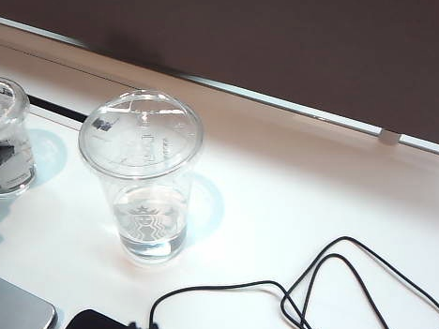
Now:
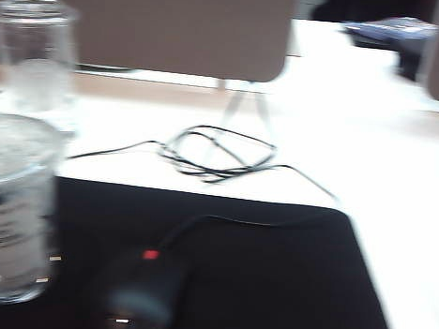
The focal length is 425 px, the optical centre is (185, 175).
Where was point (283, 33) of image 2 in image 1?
out of view
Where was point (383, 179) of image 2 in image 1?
out of view
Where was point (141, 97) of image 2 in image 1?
[274, 154]
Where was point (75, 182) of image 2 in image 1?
out of view
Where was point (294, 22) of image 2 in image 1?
out of view
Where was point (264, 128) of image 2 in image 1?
out of view
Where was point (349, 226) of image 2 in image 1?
out of view
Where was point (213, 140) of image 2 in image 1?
[361, 279]
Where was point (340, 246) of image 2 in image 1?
out of view
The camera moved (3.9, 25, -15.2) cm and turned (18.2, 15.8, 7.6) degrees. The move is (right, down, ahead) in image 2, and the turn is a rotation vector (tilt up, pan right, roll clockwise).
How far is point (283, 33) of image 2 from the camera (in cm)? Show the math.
In image 1: out of view, so can't triangulate
Estimated depth ≈ 63.2 cm
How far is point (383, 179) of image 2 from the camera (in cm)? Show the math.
In image 1: out of view, so can't triangulate
Estimated depth ≈ 46.9 cm
